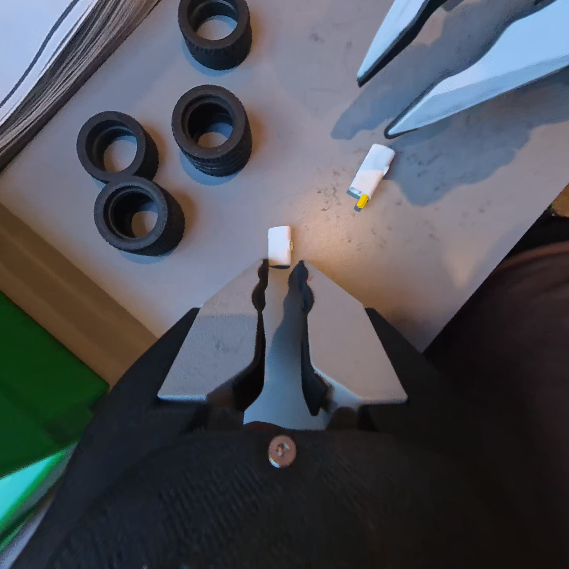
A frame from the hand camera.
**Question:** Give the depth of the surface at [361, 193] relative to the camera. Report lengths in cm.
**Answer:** roughly 15.1 cm

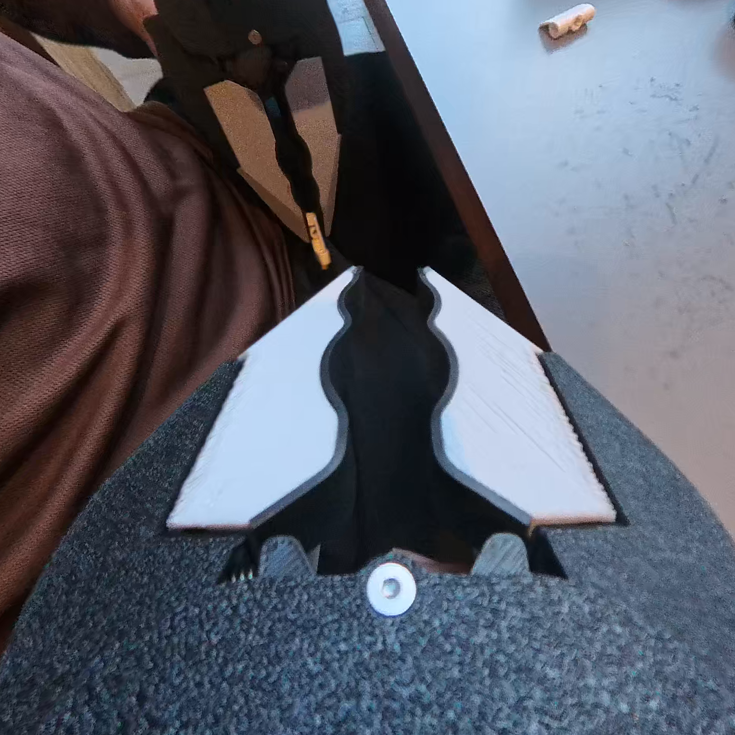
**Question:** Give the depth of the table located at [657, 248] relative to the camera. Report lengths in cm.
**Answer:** roughly 16.9 cm

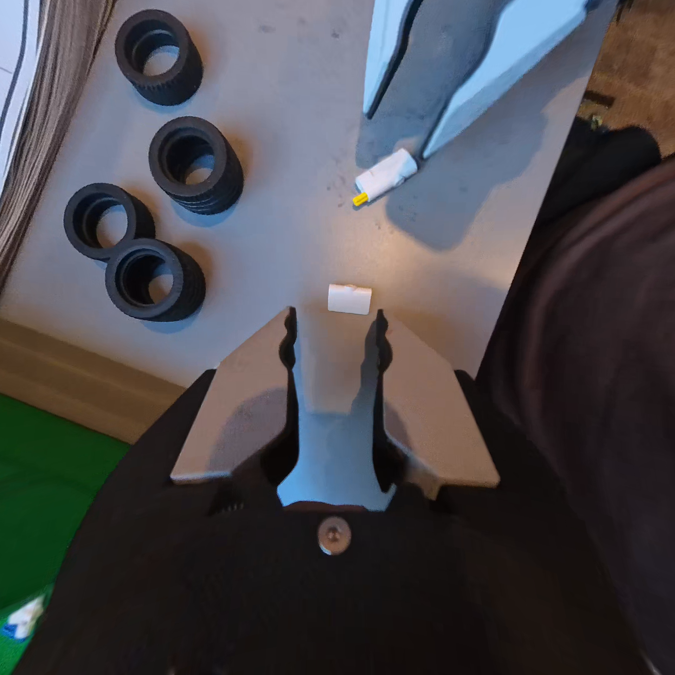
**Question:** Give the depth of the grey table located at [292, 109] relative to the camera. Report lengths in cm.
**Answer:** roughly 16.7 cm

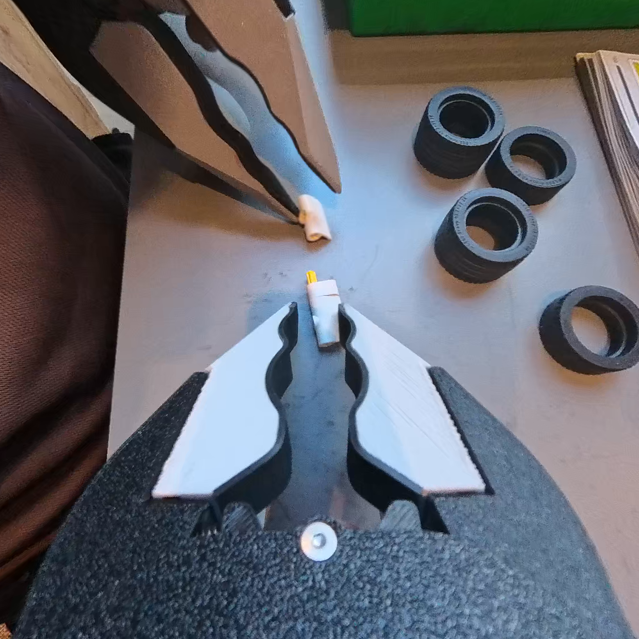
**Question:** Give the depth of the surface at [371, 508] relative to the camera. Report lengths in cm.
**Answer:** roughly 13.2 cm

